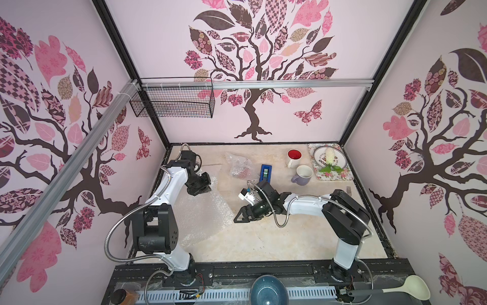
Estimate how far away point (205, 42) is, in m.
0.808
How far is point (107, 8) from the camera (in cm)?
69.9
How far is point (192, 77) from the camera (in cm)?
92.4
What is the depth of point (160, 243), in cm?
45.8
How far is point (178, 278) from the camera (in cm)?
68.2
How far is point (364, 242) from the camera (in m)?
0.830
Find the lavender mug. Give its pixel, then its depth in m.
(304, 173), 1.024 m
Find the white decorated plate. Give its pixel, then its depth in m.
(340, 159), 1.129 m
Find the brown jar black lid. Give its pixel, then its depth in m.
(124, 297), 0.630 m
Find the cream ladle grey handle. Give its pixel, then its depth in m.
(417, 286), 0.717 m
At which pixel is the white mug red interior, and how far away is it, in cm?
(294, 156), 108.3 cm
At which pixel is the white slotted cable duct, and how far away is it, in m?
(146, 297), 0.703 m
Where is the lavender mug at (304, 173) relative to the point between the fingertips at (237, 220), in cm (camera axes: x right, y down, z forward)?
36.0, -19.9, 20.0
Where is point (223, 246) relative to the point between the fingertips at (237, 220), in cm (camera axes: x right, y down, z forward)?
-6.6, 11.5, 0.3
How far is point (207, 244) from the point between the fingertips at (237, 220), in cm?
17.7
